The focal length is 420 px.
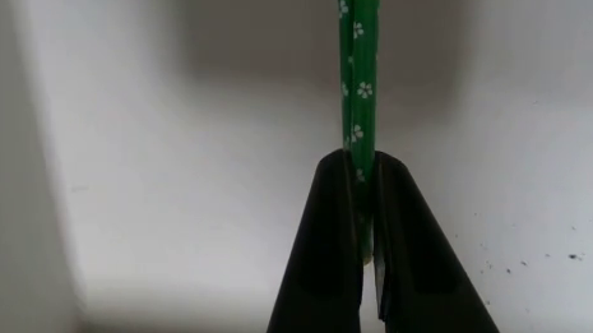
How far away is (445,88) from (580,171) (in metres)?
0.060

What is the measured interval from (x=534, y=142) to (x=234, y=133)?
109mm

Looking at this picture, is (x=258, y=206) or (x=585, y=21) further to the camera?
(x=258, y=206)

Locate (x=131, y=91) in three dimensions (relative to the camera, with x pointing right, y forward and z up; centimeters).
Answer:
(-5.9, 15.5, 2.7)

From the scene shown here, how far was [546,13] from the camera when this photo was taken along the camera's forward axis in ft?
0.409

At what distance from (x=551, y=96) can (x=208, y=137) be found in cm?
12.2

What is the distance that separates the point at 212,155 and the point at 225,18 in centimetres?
5.0

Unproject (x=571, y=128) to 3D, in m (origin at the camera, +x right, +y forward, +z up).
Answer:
(0.097, 0.138, 0.014)

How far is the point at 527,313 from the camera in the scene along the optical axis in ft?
0.569

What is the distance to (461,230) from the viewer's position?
0.526 ft

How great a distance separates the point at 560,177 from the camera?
0.477 feet

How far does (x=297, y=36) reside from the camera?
14.0 centimetres

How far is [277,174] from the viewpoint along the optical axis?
162mm

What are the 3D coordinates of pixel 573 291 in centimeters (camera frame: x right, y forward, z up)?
(11.7, 16.4, -5.3)

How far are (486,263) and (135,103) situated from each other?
0.151m

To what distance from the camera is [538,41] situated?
128 millimetres

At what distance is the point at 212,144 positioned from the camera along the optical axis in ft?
0.524

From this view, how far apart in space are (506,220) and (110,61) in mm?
159

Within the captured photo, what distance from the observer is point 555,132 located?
0.139 metres
